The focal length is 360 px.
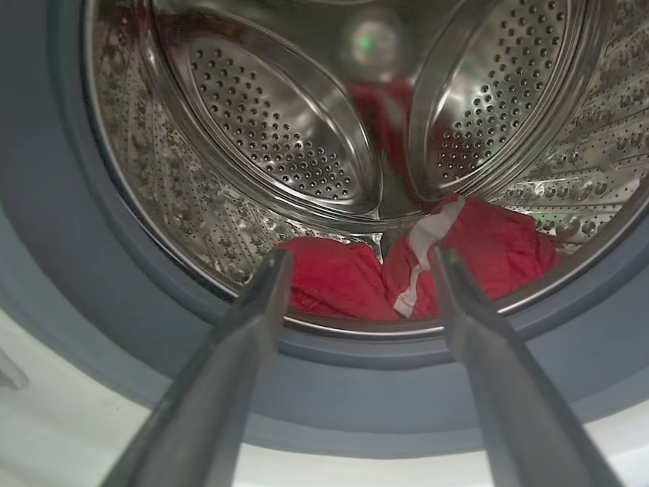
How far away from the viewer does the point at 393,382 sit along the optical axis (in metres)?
0.249

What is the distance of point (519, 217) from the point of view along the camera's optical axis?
1.261 feet

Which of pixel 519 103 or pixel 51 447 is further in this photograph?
pixel 519 103

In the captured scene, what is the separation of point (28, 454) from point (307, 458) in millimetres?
169

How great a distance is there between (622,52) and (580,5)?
0.309ft

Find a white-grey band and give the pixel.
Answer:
[425,235]

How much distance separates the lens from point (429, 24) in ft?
1.357

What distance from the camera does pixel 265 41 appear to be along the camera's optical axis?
0.440m

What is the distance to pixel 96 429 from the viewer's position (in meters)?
0.240

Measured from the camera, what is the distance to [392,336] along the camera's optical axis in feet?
0.938

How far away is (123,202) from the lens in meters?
0.216

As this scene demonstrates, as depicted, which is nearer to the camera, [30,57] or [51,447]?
[30,57]

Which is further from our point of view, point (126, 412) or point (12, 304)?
point (126, 412)

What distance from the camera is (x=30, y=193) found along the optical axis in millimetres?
147

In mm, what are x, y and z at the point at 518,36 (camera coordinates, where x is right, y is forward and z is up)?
(242, 416, 261)

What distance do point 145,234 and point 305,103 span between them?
0.319 meters

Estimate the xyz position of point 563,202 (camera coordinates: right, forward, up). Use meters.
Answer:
(0.273, 0.379, 0.047)

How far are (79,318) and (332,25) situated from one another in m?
0.399
